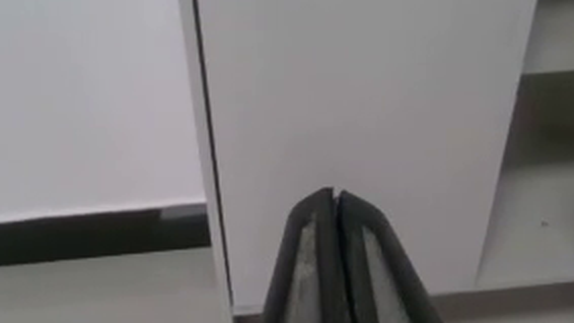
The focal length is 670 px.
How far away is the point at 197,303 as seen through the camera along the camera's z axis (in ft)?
2.235

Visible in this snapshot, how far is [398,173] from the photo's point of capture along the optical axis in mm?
477

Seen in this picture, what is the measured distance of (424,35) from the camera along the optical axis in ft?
1.387

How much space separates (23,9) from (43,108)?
9.6 centimetres

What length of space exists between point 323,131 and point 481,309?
0.313 m

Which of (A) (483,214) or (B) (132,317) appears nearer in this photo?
(A) (483,214)

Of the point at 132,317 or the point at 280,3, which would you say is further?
the point at 132,317

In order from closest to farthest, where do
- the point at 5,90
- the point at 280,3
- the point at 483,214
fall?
the point at 280,3
the point at 483,214
the point at 5,90

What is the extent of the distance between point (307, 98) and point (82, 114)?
0.312 m

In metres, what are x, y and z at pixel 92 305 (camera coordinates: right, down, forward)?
(-0.206, 0.152, 0.681)

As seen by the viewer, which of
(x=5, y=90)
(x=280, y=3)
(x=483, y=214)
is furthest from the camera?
(x=5, y=90)

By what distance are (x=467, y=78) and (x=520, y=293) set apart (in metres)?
0.317

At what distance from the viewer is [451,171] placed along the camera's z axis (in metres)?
0.481

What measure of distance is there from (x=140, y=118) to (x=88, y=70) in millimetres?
68

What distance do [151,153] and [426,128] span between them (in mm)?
331

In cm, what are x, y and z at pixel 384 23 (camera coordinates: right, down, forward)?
(5.9, -8.3, 41.6)

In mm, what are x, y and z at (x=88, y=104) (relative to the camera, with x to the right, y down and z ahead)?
(-196, -55, 656)

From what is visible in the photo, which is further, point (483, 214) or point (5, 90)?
point (5, 90)

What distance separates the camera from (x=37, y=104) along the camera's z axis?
25.58 inches

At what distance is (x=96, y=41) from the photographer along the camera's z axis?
24.70 inches

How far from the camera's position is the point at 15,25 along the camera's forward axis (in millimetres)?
612

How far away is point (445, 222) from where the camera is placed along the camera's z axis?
507 mm

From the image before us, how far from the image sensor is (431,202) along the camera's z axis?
494 millimetres
